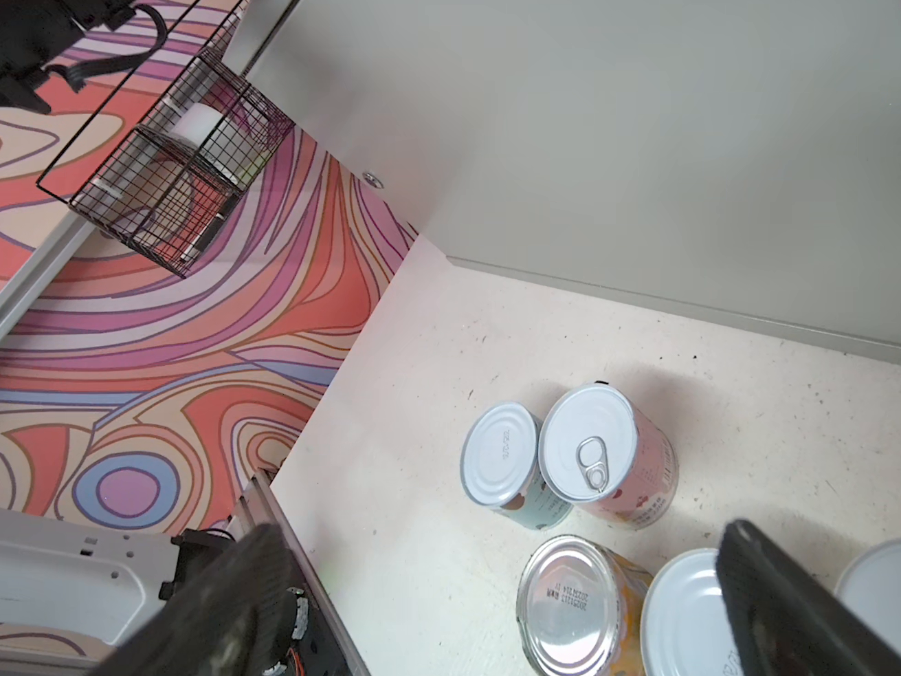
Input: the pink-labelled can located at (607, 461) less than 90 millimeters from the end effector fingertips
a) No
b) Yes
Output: a)
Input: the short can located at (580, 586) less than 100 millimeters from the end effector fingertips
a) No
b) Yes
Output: a)
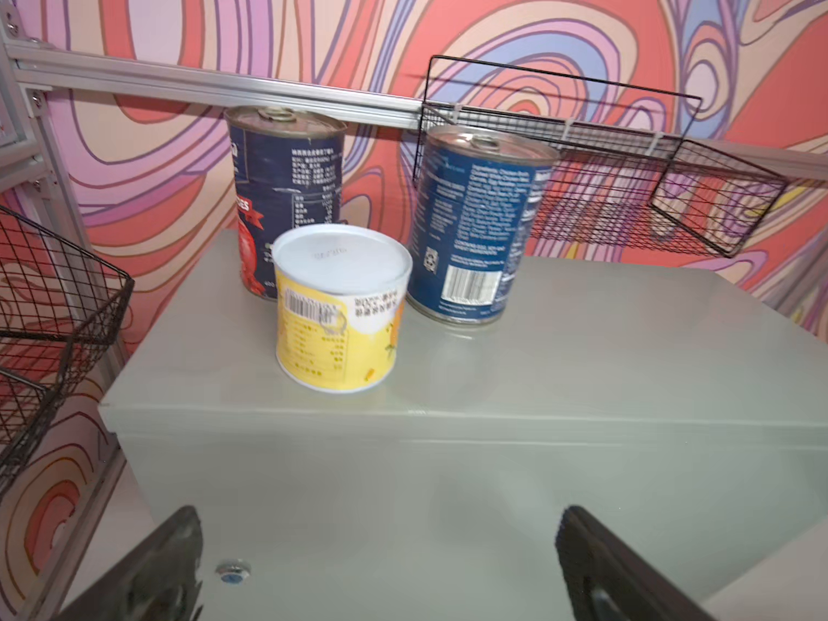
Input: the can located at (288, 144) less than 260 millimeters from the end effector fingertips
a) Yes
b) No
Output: a)
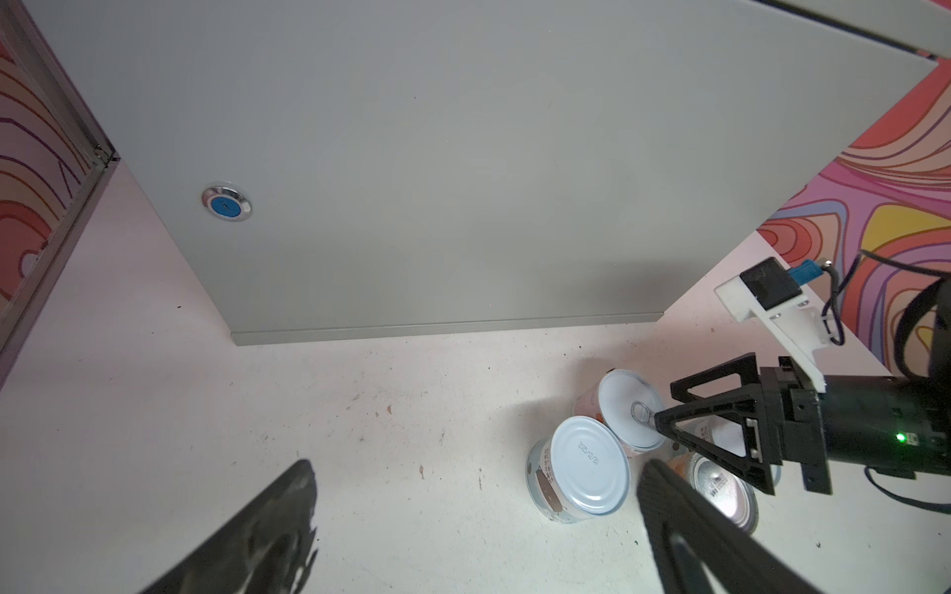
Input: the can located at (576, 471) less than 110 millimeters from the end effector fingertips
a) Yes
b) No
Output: b)
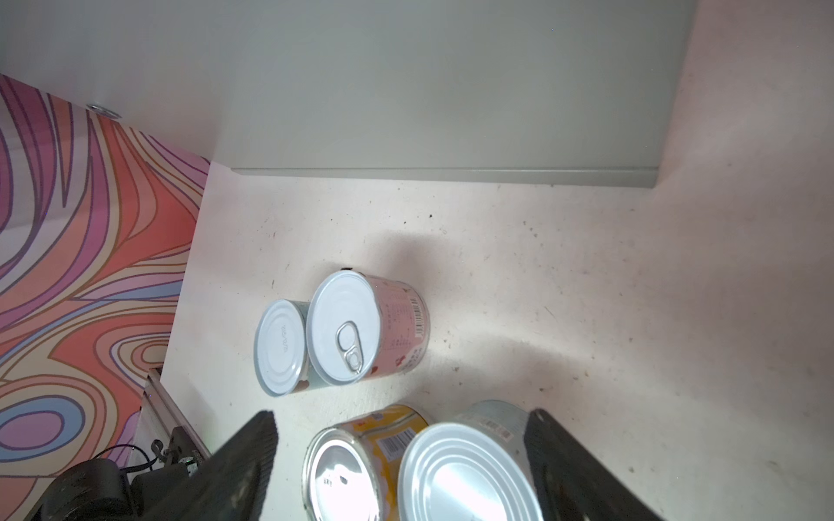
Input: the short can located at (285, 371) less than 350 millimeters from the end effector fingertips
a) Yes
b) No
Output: a)
